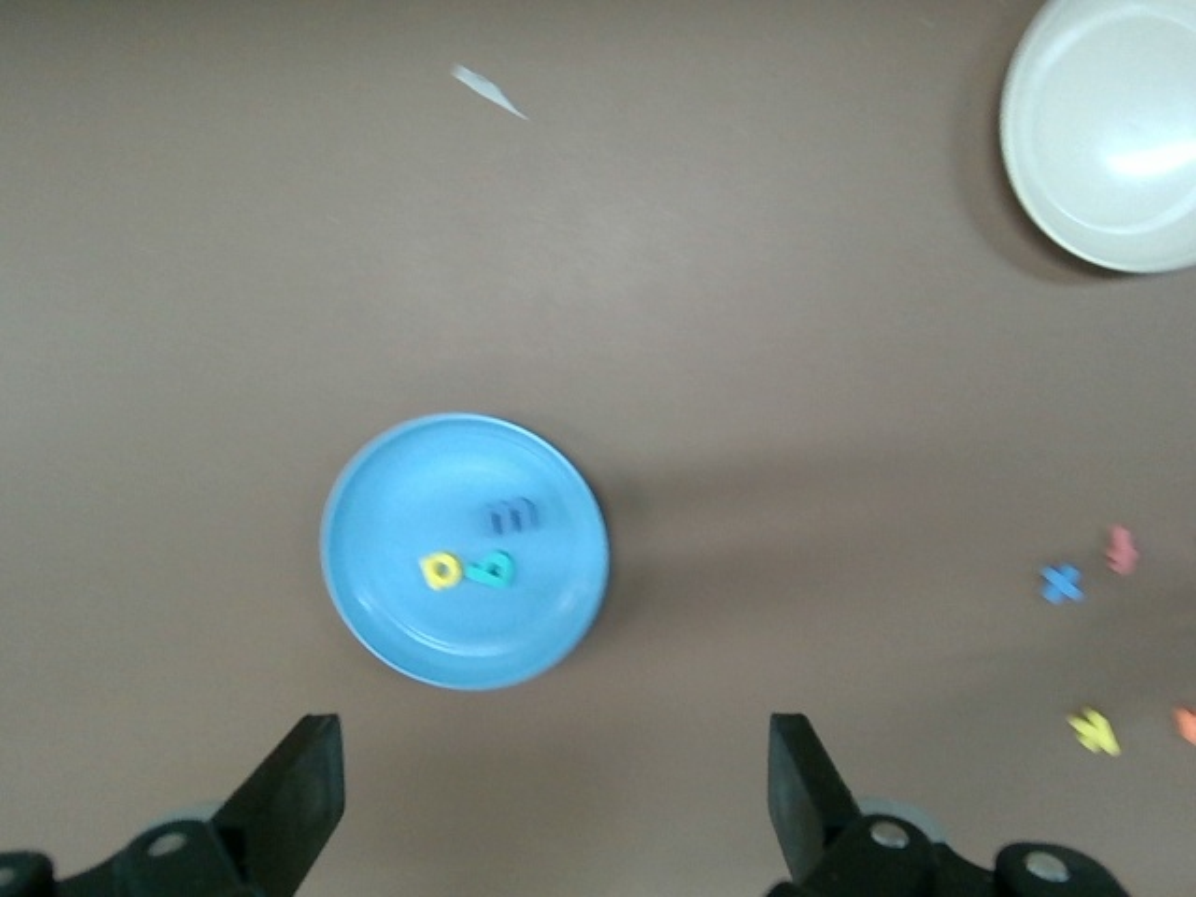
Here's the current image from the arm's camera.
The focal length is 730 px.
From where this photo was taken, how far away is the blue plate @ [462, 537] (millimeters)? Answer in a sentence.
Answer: Seen from the camera, the blue plate @ [462, 537] lies at a depth of 522 mm.
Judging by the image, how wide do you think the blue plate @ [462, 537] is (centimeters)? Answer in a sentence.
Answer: The physical width of the blue plate @ [462, 537] comes out to 20.0 cm.
